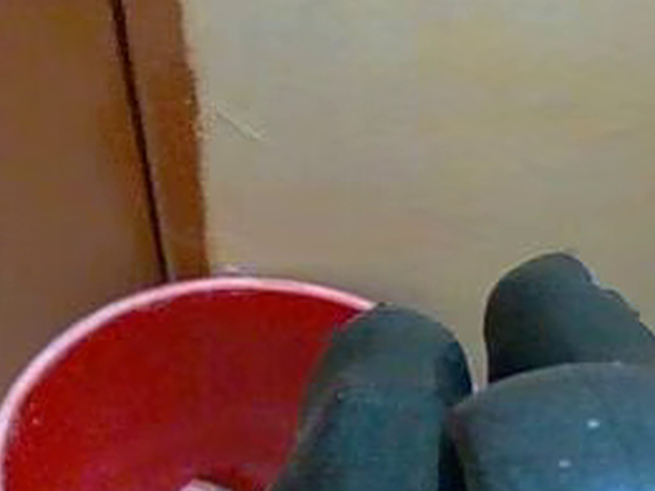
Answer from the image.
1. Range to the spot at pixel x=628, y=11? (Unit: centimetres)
Roughly 55.7 cm from the viewpoint.
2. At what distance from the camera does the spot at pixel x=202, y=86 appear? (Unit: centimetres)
I'd estimate 62.7 cm.
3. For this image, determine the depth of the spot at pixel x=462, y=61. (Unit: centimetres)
59.2 cm.
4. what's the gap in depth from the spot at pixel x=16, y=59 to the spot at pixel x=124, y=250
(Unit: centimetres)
Something like 11.2 cm.
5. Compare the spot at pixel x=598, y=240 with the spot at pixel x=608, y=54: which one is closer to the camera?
The spot at pixel x=608, y=54 is in front.
